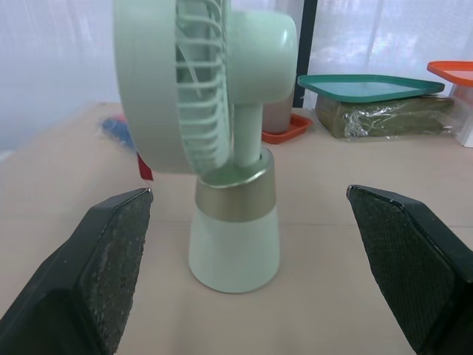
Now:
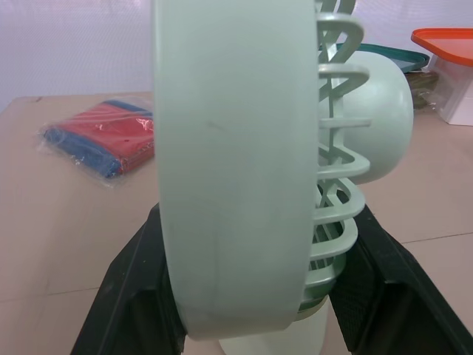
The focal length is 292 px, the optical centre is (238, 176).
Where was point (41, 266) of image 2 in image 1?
[79, 200]
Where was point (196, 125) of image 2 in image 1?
out of view
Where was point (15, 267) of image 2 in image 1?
[61, 199]
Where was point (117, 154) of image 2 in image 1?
hidden
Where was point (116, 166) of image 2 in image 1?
hidden
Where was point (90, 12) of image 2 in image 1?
hidden
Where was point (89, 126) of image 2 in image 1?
hidden
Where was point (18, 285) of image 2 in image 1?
[61, 209]
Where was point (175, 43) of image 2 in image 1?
out of view
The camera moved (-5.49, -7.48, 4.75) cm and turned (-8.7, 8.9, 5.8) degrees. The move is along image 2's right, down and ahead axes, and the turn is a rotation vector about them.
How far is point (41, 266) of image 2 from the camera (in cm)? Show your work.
In image 1: (79, 200)
Lens distortion: small
With the camera's turn undone = (79, 200) rotated by (8.7, -8.9, -5.8) degrees = (17, 176)
Disparity in y = 176 − 266 = -90 px
Pixels from centre = 176 − 176 = 0 px
Depth = (focal length × move down − pixels from centre × move ahead) / disparity = (292 × (-7.48) − 0 × 4.75) / (-90) = (-2184.16 − 0) / (-90) = -2184.16 / (-90) = 24.3 cm
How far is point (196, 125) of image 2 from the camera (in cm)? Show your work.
In image 1: out of view, so can't triangulate
Estimated depth ≈ 5.9 cm
